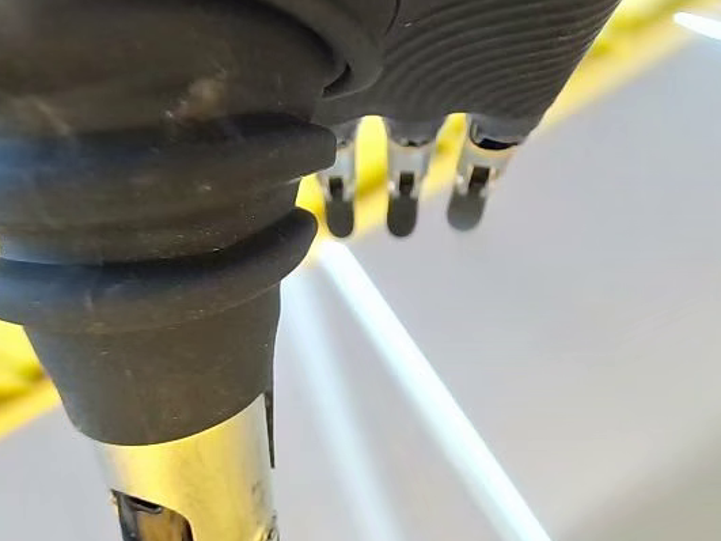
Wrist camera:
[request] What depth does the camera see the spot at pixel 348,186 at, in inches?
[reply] About 6.3 in from the camera.
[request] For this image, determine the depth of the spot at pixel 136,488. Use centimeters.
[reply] Roughly 7.7 cm.
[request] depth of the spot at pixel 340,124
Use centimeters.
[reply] Roughly 10.4 cm from the viewpoint.
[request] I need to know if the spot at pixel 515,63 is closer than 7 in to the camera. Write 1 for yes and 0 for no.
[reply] 1
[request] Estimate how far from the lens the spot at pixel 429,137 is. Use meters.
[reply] Estimated at 0.121 m.
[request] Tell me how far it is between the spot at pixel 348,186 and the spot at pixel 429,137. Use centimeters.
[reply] The distance is about 4.7 cm.
